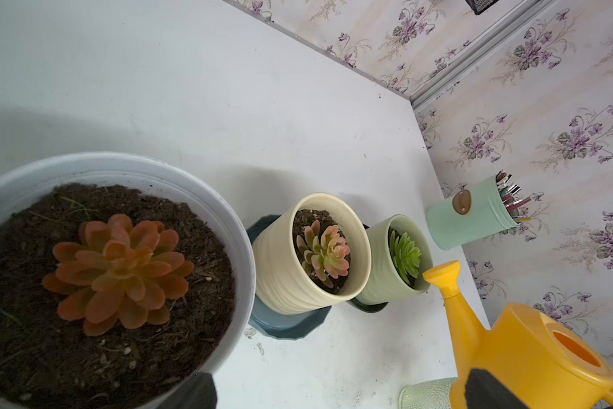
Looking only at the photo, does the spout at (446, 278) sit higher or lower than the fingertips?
Higher.
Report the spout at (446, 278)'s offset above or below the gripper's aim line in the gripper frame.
Down: 9.4 centimeters.
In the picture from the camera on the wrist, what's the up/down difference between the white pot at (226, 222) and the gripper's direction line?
Up: 0.4 centimeters.
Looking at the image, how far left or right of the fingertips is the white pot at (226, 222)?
Left: 8.0 centimeters.
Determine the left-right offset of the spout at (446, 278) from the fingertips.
Right: 11.1 centimeters.
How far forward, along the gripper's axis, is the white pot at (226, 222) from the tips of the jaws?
11.0 centimeters.
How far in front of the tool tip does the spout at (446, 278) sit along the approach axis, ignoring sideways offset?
18.1 centimeters.
